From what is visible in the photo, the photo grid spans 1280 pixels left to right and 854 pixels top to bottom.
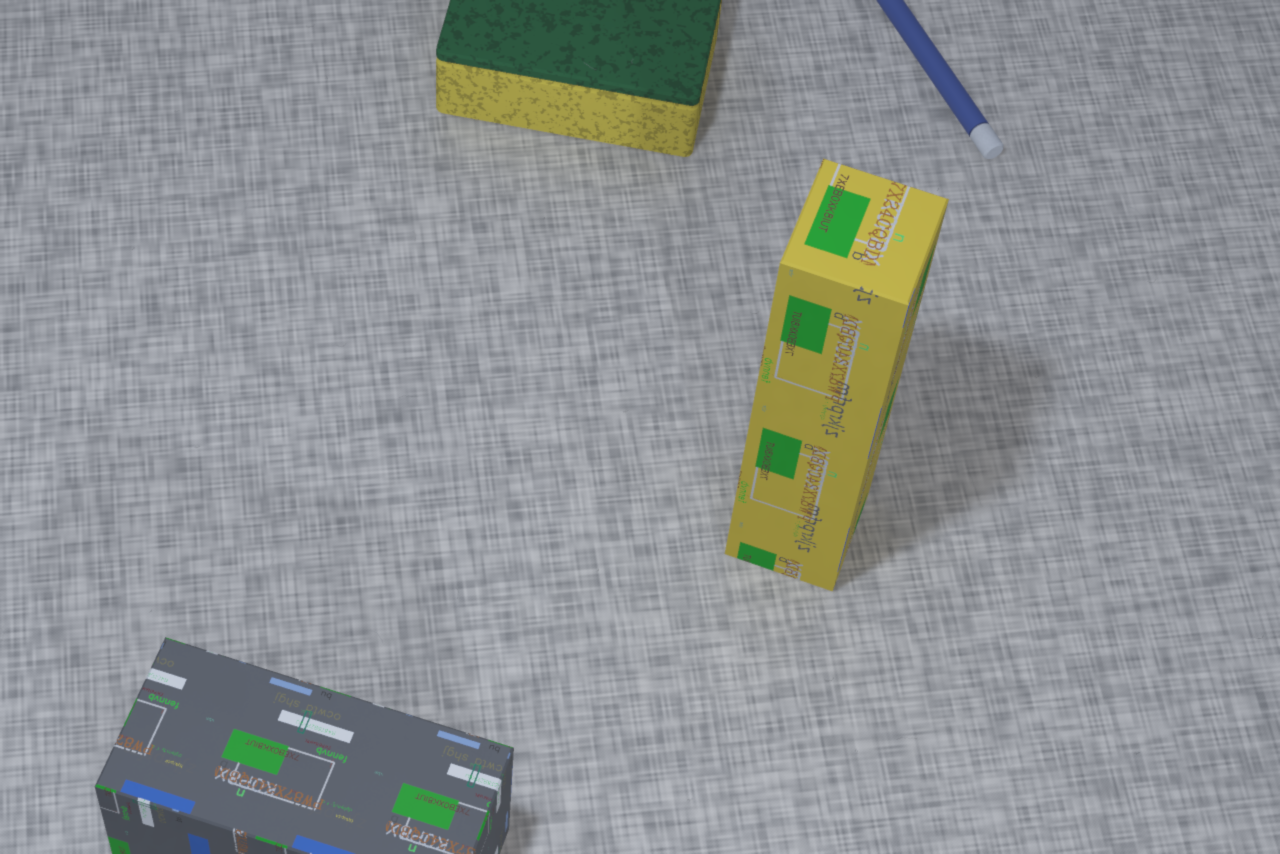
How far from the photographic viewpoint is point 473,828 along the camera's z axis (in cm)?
85.9

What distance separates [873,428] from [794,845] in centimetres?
15.8

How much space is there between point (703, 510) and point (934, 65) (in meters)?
0.247

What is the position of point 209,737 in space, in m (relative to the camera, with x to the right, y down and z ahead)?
(-0.145, 0.104, 0.870)

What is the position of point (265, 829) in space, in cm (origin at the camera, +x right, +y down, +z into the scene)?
(-12.3, 13.3, 85.4)

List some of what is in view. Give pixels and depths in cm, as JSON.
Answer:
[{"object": "box", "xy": [831, 369], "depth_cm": 87.8}]

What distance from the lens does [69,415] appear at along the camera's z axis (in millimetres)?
1016

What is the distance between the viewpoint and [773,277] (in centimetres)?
107.5

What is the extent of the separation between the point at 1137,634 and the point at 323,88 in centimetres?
41.4

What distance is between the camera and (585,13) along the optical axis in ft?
3.582

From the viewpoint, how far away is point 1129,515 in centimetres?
102.4

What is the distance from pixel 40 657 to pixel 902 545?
1.084ft

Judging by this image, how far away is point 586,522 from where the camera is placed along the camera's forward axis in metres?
1.005

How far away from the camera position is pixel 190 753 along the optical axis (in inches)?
34.11

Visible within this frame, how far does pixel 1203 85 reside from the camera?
3.765 ft

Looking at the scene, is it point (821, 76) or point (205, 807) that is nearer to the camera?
point (205, 807)

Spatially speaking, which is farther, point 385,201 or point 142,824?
point 385,201

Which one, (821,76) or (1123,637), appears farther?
(821,76)
